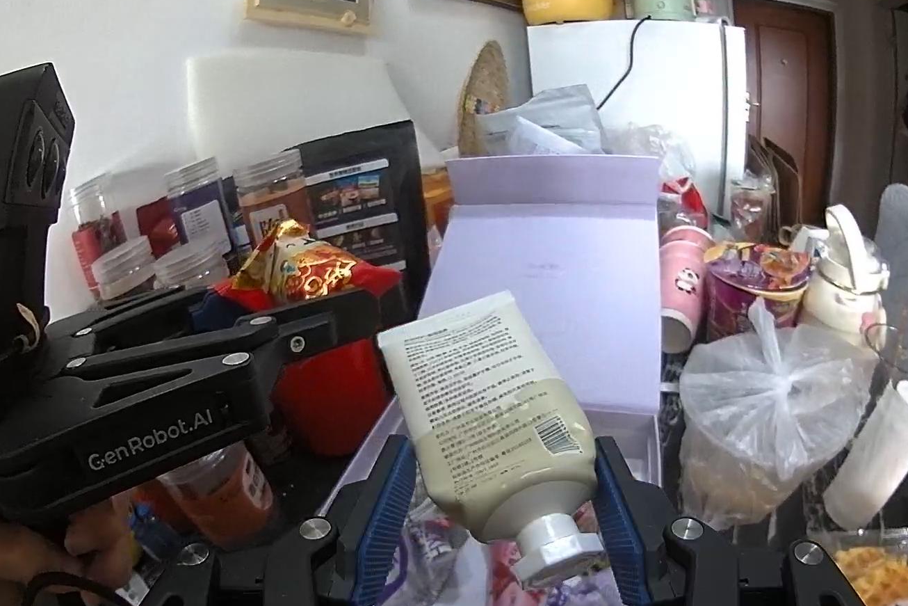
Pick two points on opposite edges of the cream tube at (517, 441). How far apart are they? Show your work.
Real span ≈ 4.6 cm
Edge pixels: (422, 473), (586, 418)
Apparent span = √((586 − 422)² + (473 − 418)²) = 173 px
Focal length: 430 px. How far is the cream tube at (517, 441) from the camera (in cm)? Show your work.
Distance from the camera = focal length × real span ÷ apparent span = 430 × 4.6 ÷ 173 = 11.4 cm
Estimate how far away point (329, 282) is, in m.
0.143
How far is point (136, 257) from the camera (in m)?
0.241
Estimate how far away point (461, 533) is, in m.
0.255
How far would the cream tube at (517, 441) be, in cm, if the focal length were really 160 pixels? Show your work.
Distance from the camera = focal length × real span ÷ apparent span = 160 × 4.6 ÷ 173 = 4.3 cm
